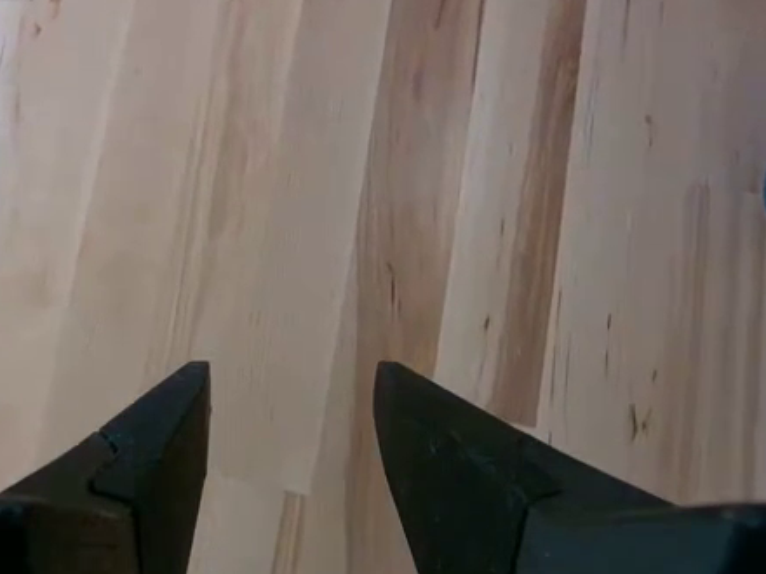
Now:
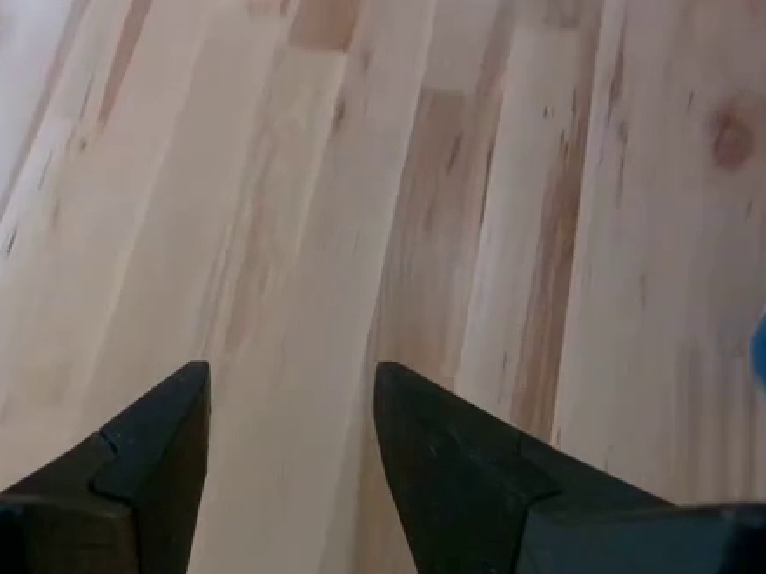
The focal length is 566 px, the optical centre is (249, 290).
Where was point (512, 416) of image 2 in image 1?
[513, 278]
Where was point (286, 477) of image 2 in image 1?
[282, 360]
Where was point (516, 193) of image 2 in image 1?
[512, 40]
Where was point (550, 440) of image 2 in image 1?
[553, 300]
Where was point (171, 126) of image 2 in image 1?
[130, 0]
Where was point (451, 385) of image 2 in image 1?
[448, 252]
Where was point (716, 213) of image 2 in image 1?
[734, 40]
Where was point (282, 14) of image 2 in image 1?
out of view
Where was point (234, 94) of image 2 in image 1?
out of view
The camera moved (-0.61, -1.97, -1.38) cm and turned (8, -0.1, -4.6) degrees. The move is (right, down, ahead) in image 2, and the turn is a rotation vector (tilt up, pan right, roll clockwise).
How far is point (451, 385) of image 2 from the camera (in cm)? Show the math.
In image 1: (448, 252)
Lens distortion: small
Corrected for the turn = (448, 252) rotated by (-8, 0.1, 4.6) degrees = (449, 347)
Shift in y = 347 - 385 = -38 px
Pixels from centre = 347 - 290 = 57 px
Depth = (focal length * move down - pixels from centre * move ahead) / shift = (566 * (-1.97) - 57 * (-1.38)) / (-38) = (-1115.02 - (-78.66)) / (-38) = -1036.36 / (-38) = 27.3 cm
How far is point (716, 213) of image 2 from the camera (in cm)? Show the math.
In image 1: (734, 40)
Lens distortion: small
Corrected for the turn = (734, 40) rotated by (-8, 0.1, 4.6) degrees = (729, 166)
Shift in y = 166 - 213 = -47 px
Pixels from centre = 166 - 290 = -124 px
Depth = (focal length * move down - pixels from centre * move ahead) / shift = (566 * (-1.97) - (-124) * (-1.38)) / (-47) = (-1115.02 - 171.12) / (-47) = -1286.14 / (-47) = 27.4 cm
